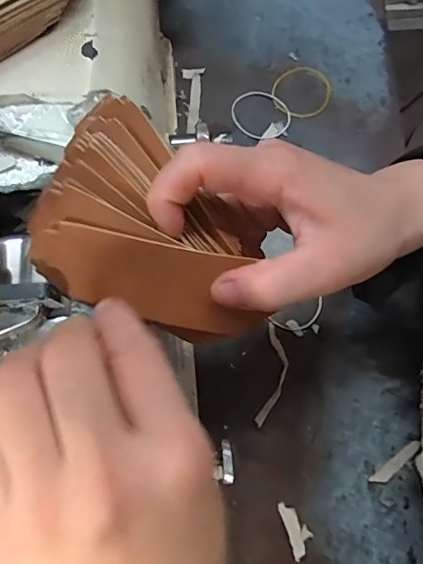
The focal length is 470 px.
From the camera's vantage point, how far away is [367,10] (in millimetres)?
435

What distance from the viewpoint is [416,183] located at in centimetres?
23.6

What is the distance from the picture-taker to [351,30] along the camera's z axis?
434mm

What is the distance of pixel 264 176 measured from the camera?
0.200 meters

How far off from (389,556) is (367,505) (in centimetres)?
3.0

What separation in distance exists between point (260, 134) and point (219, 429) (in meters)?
0.242

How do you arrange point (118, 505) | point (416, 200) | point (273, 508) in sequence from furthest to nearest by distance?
point (273, 508), point (416, 200), point (118, 505)

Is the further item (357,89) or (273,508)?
(357,89)

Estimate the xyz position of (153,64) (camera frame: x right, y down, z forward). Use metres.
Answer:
(-0.041, -0.154, 0.317)

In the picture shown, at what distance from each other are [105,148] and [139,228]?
0.044 metres

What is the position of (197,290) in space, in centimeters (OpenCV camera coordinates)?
(-0.6, 0.3, 21.5)

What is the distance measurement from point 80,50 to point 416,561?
0.379m

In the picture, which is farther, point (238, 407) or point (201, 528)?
point (238, 407)

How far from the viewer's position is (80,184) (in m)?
0.215

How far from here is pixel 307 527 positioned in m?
0.327

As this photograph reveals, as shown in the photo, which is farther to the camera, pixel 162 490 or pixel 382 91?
pixel 382 91

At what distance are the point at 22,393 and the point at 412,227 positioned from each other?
0.595 feet

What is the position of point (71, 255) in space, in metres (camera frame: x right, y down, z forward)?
(-0.064, -0.013, 0.213)

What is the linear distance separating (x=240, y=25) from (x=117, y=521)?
1.422 feet

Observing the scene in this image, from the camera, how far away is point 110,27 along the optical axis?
273mm

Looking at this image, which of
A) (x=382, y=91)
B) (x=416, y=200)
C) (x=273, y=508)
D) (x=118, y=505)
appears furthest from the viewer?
(x=382, y=91)

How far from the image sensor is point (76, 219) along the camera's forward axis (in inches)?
8.22

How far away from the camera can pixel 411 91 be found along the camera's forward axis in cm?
97.4
